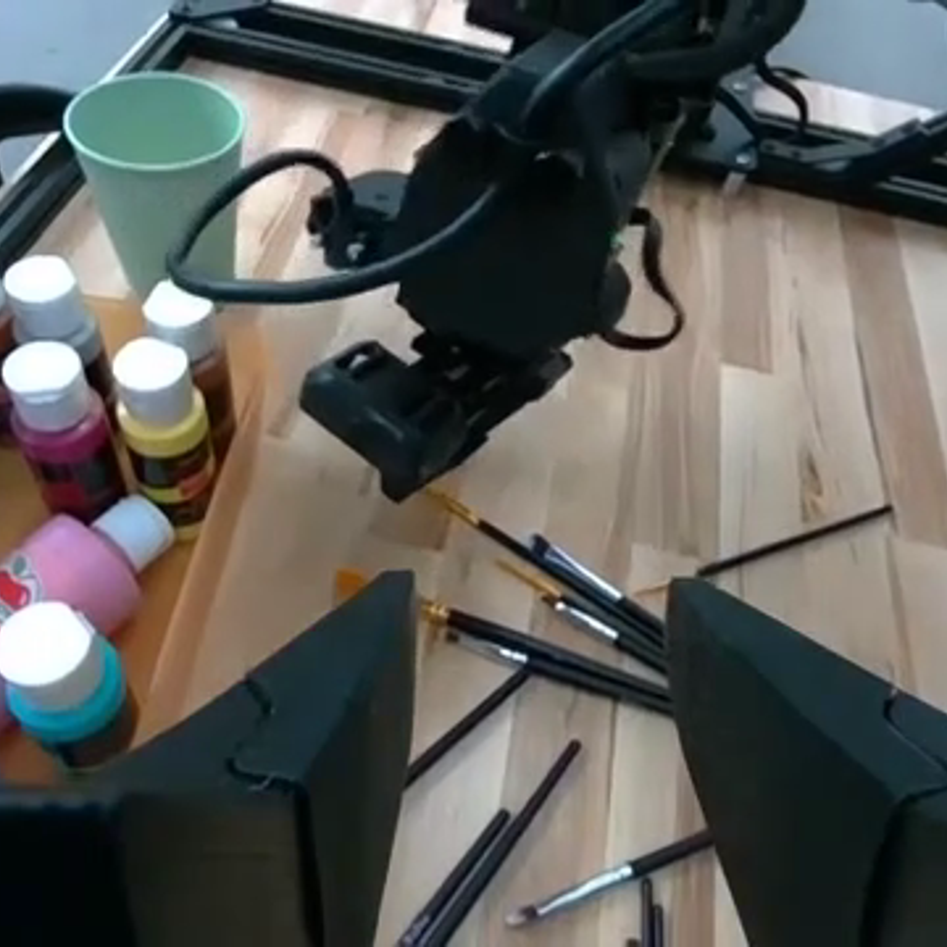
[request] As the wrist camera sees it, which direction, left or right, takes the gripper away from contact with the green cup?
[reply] right
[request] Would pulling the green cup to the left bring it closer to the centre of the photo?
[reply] no
